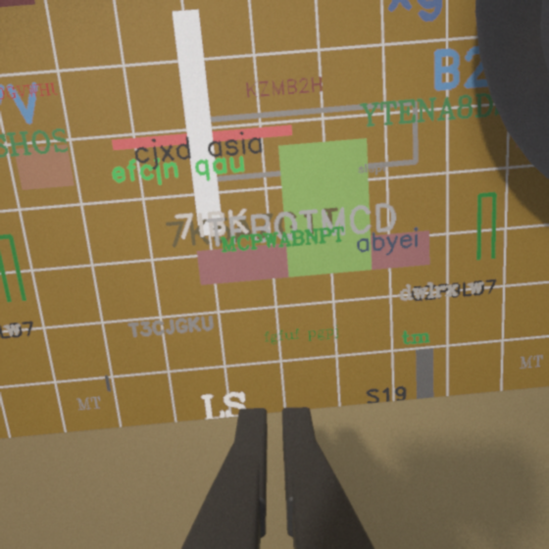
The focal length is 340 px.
Input: In the end effector frame, what up/down move lines me up with pixel (3, 0)? Answer in inches.
Output: 6.3 up
Input: Work out how the tool tip must move in its own frame to touch pixel (14, 517). Answer in inches.
Output: 5.5 left, then 3.5 down, then 1.9 forward
Input: How far across, left or right, is pixel (3, 0) from the jaws? Answer in inches.
Output: 4.5 left
Input: How would the gripper need to translate, in its own coordinates, for its tips to touch pixel (339, 73)? Answer in inches.
Output: 1.2 right, then 5.2 up, then 2.3 forward
Input: Compute the distance along the gripper's forward axis from the finger tips to pixel (3, 0). Answer in inches.
Output: 2.2
